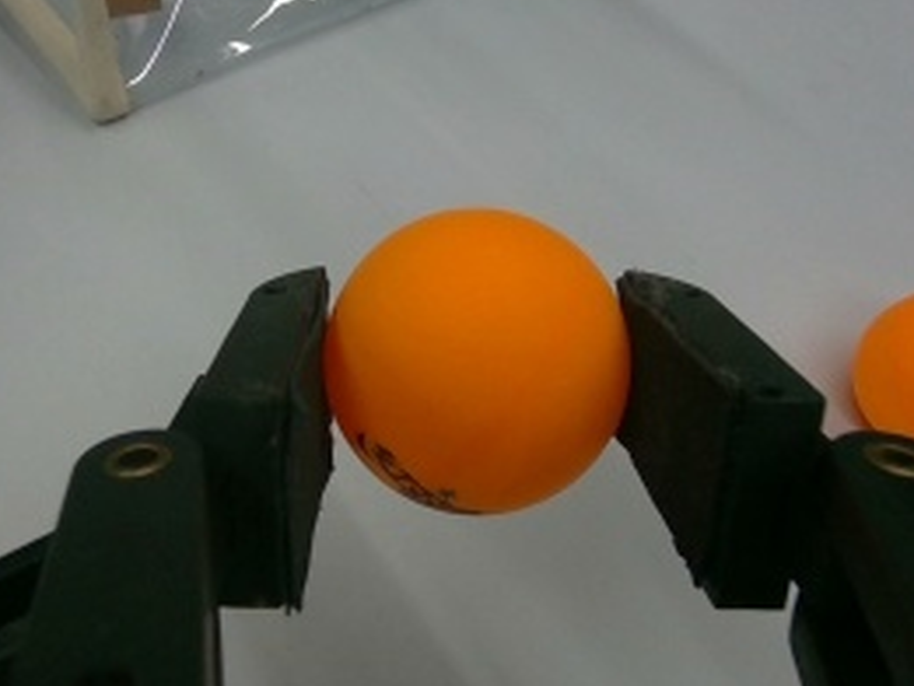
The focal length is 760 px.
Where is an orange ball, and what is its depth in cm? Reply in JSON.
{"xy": [478, 344], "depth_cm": 7.3}
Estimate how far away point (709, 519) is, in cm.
7.2
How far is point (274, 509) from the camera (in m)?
0.068
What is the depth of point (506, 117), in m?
0.236
